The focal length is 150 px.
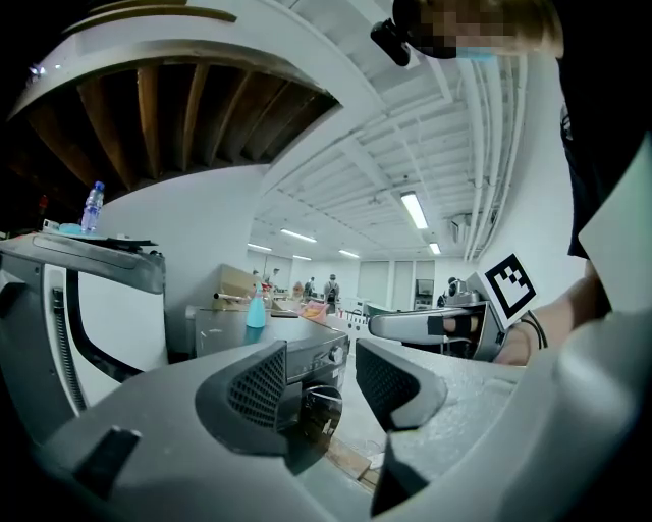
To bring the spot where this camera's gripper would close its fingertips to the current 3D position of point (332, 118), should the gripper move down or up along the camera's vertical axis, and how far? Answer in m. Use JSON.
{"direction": "up", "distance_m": 1.244}

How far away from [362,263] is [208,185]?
558.6 cm

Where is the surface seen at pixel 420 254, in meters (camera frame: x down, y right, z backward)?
(-0.247, 3.345, -4.929)

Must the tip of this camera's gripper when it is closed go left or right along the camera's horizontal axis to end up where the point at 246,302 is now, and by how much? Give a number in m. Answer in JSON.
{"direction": "left", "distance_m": 0.670}

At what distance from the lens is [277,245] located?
536.5cm

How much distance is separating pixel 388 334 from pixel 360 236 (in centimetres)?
449.6

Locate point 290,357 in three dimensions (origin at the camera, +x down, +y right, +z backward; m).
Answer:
(0.309, -0.111, -0.440)

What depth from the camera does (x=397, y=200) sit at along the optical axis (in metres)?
2.21

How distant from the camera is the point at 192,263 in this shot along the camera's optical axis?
1299mm

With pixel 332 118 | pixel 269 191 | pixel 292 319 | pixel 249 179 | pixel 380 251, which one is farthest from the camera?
pixel 380 251

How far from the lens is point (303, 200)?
2985 millimetres

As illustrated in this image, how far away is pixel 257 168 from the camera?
5.821 ft

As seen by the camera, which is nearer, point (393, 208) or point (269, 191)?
point (269, 191)

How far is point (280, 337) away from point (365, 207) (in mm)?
2896

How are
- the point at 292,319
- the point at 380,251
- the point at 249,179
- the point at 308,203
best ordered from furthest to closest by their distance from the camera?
the point at 380,251
the point at 308,203
the point at 249,179
the point at 292,319

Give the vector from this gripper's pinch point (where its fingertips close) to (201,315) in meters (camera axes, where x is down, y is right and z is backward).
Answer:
(0.200, -0.588, -0.470)

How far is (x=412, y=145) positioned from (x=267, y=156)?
1791 millimetres

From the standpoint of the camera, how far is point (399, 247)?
4.80 m

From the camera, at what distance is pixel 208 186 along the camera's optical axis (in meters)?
1.35

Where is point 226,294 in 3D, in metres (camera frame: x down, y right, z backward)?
(0.303, -0.912, -1.259)

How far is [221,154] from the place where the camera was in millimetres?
1297

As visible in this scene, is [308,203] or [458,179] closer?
[458,179]

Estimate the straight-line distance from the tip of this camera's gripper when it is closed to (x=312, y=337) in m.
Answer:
0.56

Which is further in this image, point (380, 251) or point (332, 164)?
point (380, 251)

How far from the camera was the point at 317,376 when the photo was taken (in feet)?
1.66

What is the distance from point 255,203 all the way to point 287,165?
649 mm

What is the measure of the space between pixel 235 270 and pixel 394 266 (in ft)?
17.87
